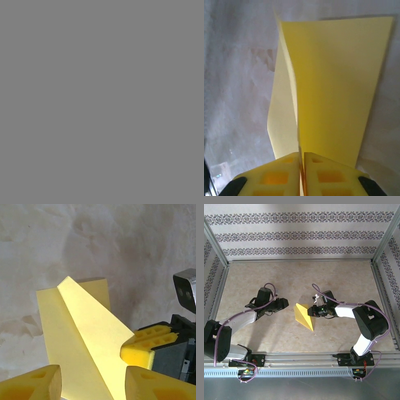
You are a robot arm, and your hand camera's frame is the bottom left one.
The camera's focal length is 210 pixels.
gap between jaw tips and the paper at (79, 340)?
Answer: 5.0 inches
